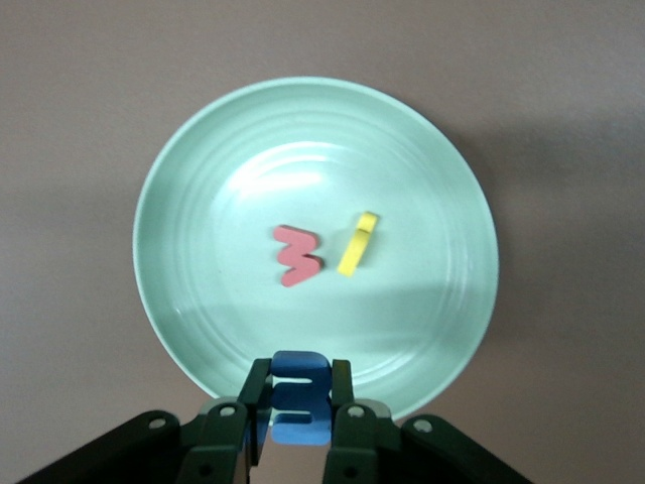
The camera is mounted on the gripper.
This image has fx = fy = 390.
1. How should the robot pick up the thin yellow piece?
Grip it gently across its narrow sides
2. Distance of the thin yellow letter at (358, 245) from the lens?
It's about 8.4 inches away.
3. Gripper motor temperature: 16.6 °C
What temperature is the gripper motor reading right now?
The gripper motor is reading 16.6 °C.
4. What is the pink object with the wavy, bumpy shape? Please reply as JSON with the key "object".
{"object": "pink letter or number piece"}
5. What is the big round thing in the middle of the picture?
A light green plate
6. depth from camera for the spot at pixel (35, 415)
It's 11.8 inches away.
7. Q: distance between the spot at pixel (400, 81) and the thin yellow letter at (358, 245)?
Around 3.5 inches, point to point.
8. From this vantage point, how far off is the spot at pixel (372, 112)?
Around 7.7 inches.
